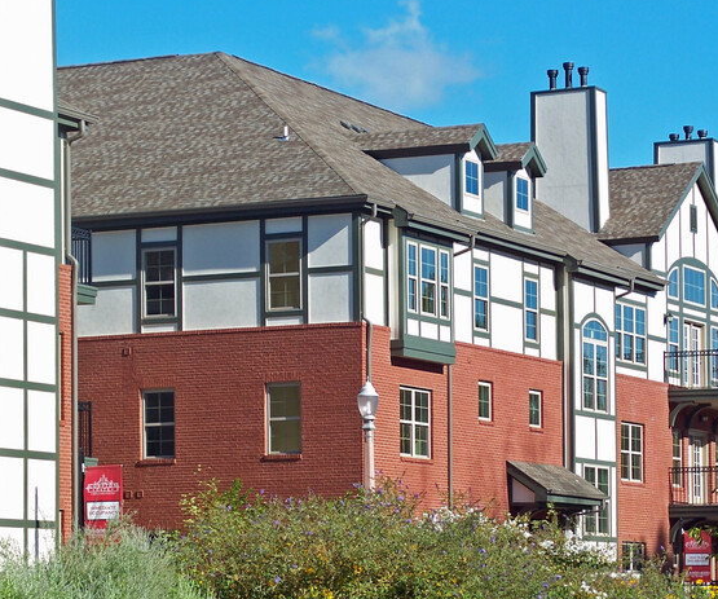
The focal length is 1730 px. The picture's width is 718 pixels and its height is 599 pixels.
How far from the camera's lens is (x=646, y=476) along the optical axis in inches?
1897

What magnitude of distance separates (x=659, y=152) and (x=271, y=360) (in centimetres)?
2751

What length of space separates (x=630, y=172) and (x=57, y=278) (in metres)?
26.8

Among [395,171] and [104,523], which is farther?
[395,171]

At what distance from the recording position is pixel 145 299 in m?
38.8

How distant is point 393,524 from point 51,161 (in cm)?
1273

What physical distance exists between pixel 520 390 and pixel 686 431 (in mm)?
10403

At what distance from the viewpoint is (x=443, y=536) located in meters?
19.7

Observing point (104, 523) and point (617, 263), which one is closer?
point (104, 523)

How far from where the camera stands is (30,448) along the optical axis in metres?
29.0

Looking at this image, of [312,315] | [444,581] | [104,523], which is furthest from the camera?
[312,315]

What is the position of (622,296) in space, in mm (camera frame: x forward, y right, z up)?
(47300, 7250, 74)

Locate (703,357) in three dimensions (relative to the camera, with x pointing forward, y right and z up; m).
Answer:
(51.84, 10.39, -1.75)

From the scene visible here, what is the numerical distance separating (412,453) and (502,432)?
3938 millimetres

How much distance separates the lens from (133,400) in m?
38.7

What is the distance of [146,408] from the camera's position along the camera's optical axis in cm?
3882

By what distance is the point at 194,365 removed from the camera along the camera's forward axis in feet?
126

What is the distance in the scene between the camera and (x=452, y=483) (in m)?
39.4

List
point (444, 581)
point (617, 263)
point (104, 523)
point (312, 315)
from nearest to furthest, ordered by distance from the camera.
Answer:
point (444, 581)
point (104, 523)
point (312, 315)
point (617, 263)

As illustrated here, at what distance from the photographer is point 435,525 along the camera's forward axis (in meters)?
20.5

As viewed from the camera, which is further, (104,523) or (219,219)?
(219,219)

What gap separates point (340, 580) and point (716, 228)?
1452 inches

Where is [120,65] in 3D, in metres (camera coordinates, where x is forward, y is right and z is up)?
(46.05, -6.28, 6.18)
